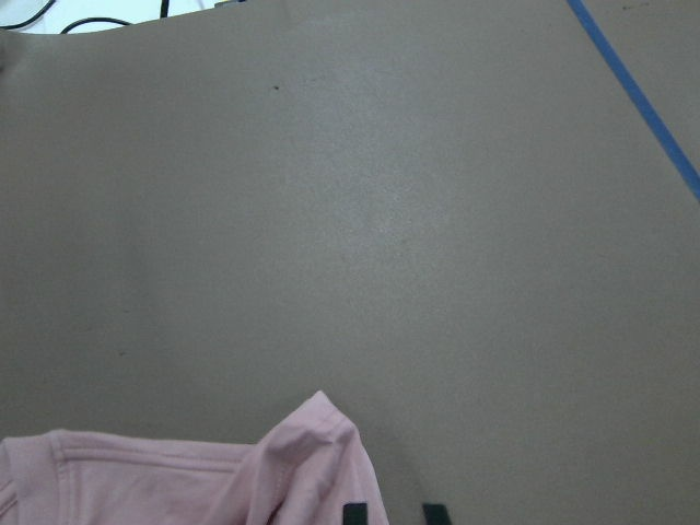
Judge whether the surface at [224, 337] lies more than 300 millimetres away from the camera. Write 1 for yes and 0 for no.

0

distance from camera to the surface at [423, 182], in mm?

Its depth is about 288 millimetres.

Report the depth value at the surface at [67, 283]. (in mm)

257 millimetres.

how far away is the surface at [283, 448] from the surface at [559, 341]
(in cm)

Roughly 14.3 centimetres.

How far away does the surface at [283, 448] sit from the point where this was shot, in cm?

Roughly 21.9 centimetres.

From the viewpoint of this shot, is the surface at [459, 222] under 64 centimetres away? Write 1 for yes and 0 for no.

1

